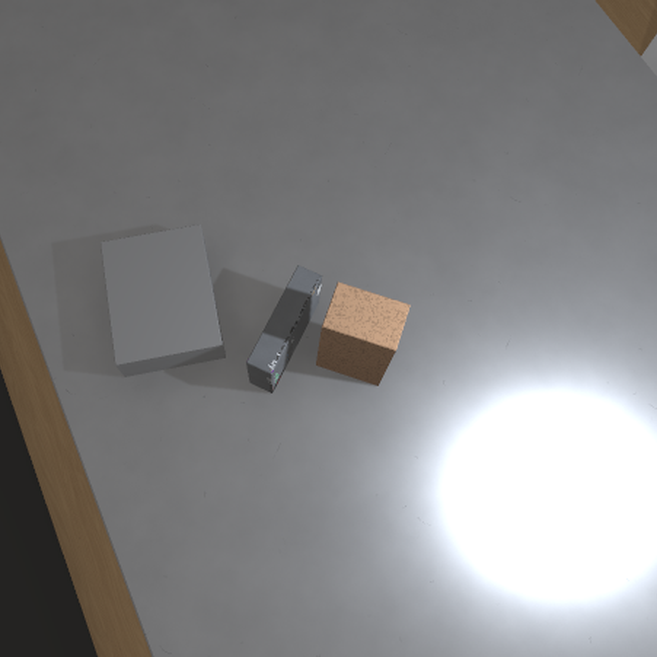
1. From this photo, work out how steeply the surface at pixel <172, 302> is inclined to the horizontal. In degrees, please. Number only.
0
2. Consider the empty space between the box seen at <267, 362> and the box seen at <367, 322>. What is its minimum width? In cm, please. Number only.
2.2
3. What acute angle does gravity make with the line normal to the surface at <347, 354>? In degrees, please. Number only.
90
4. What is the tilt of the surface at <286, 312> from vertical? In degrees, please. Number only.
90
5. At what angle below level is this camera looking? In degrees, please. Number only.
69
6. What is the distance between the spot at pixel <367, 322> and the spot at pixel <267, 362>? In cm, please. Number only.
10.2
